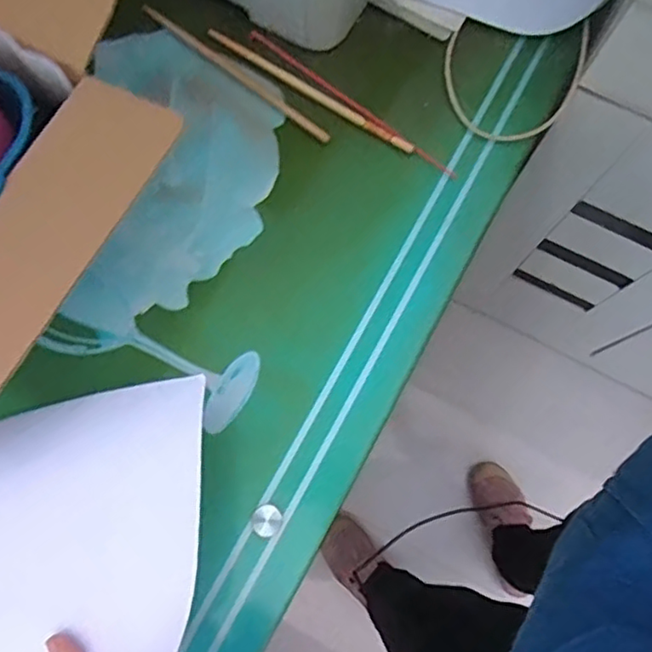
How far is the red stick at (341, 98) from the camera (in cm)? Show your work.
Edges: (250, 31), (454, 176)
Real size ≈ 24.6 cm
Size in the image = √((454 − 250)² + (176 − 31)²) = 250 px
Focal length ≈ 620 px
Depth = focal length × real size ÷ size in the image = 620 × 24.6 ÷ 250 = 61.0 cm
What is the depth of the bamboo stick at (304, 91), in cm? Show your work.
Edges: (207, 31), (413, 152)
Real size ≈ 23.4 cm
Size in the image = √((413 − 207)² + (152 − 31)²) = 239 px
Depth = focal length × real size ÷ size in the image = 620 × 23.4 ÷ 239 = 60.7 cm
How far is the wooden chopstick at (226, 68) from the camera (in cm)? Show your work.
Edges: (143, 5), (330, 140)
Real size ≈ 22.6 cm
Size in the image = √((330 − 143)² + (140 − 5)²) = 231 px
Depth = focal length × real size ÷ size in the image = 620 × 22.6 ÷ 231 = 60.7 cm
